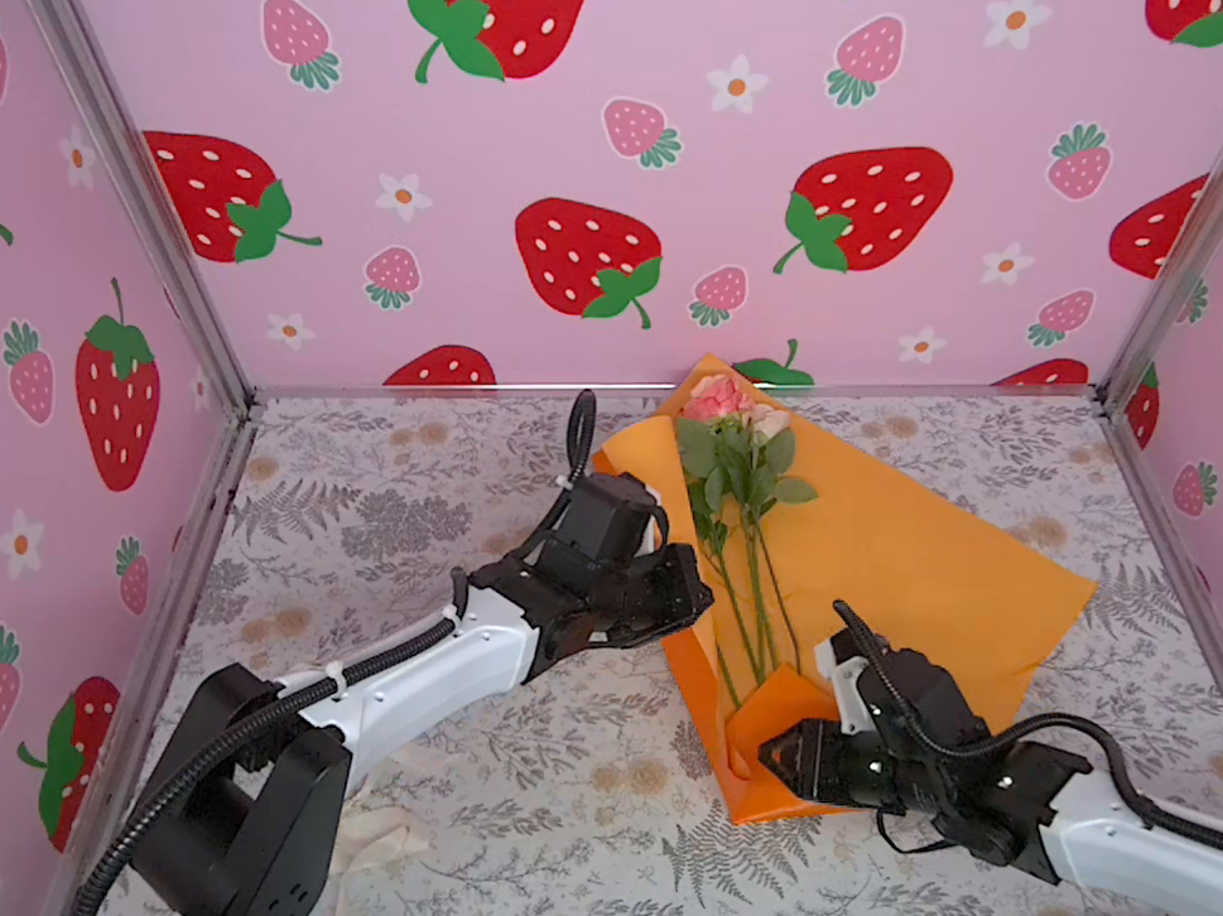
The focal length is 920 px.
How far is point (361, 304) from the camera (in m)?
1.165
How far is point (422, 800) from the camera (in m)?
0.891
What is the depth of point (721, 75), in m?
0.955
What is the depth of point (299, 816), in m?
0.449
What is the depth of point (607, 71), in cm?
95.3
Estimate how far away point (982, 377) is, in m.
1.291
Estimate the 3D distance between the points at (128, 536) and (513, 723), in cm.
47.7
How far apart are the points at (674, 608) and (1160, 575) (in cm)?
64.5
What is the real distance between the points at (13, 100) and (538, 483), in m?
0.642
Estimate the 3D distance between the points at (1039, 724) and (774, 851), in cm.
30.7
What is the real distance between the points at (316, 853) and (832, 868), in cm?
53.8
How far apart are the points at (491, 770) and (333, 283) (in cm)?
62.4
